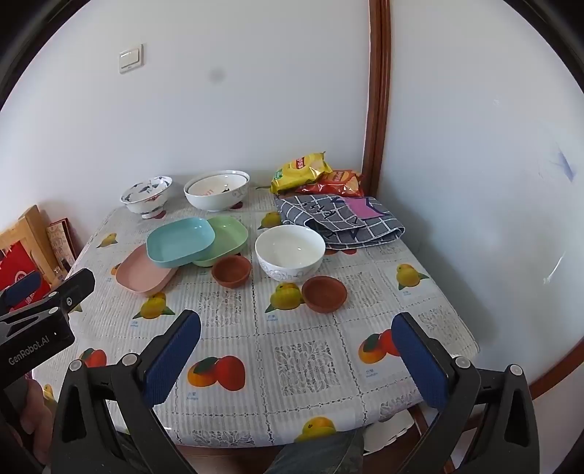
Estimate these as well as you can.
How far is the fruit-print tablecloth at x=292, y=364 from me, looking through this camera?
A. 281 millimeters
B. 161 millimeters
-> A.
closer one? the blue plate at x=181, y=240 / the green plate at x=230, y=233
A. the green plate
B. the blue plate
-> B.
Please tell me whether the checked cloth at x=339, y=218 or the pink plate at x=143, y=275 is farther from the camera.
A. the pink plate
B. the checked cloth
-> B.
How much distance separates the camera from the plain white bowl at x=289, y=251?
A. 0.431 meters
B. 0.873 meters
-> A.
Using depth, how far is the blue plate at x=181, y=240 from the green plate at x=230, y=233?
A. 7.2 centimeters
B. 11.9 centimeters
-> B.
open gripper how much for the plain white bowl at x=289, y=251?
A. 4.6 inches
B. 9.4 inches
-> A.
